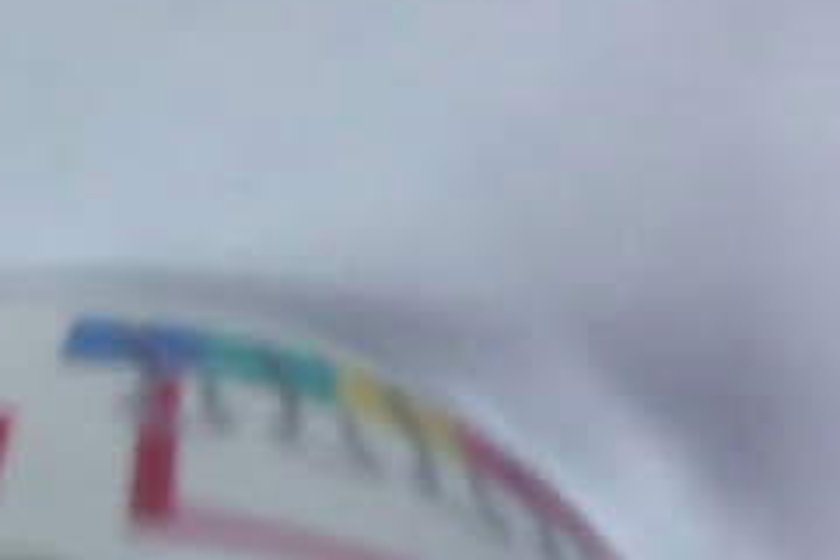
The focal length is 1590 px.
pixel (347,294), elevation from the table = 0 millimeters.
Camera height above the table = 107 millimeters.
